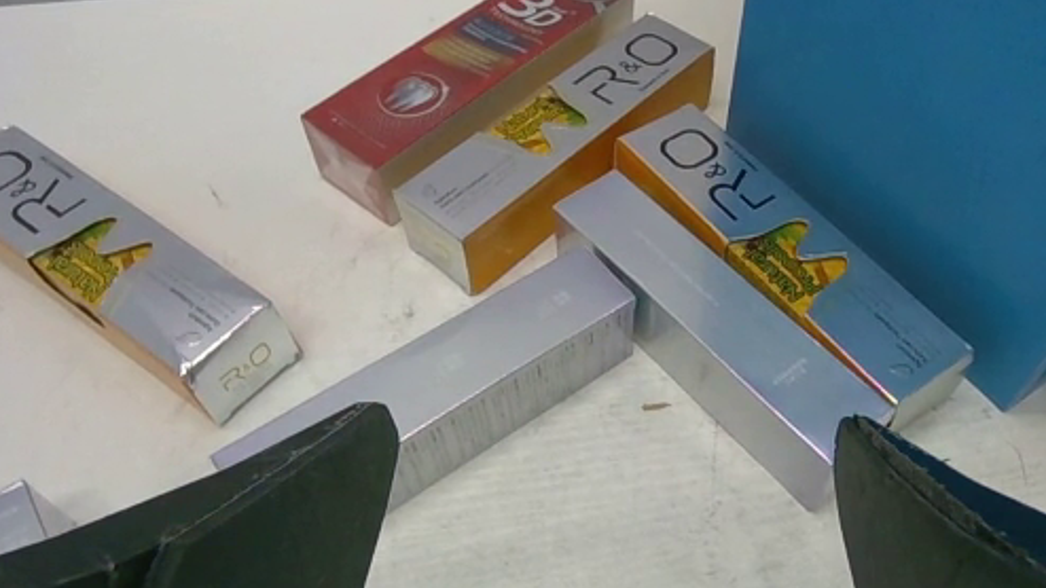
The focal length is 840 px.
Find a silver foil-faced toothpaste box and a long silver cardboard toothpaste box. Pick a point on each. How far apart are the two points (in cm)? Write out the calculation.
Silver foil-faced toothpaste box: at (181, 314), depth ≈ 33.5 cm
Long silver cardboard toothpaste box: at (500, 362), depth ≈ 32.4 cm
Offset in the image plane ≈ 13.3 cm
Depth offset = 33.5 − 32.4 = 1.1 cm
Straight-line distance = √(offset in the image plane² + depth offset²) = √(13.3² + 1.1²) = 13.3 cm
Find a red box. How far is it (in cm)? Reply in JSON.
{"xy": [443, 87], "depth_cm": 42.2}
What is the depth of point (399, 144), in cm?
39.8
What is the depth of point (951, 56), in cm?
29.7
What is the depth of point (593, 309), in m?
0.341
